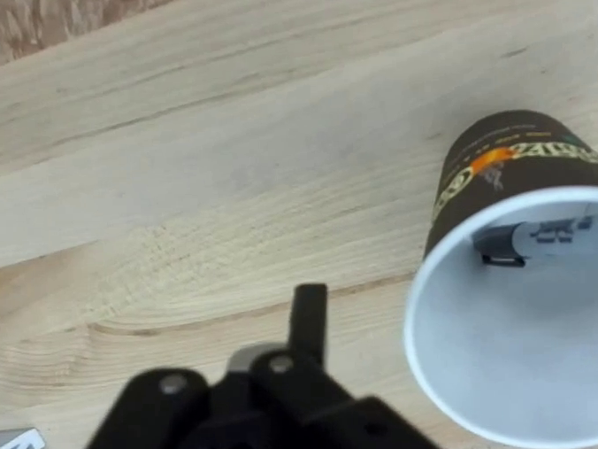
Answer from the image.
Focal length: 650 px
Q: Find the marker. Give the pixel, then the depth in meters. (Use "not visible" if it's out of view.)
A: column 583, row 236, 0.172 meters
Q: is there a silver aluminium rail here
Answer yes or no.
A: No.
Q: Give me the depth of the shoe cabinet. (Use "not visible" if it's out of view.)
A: not visible
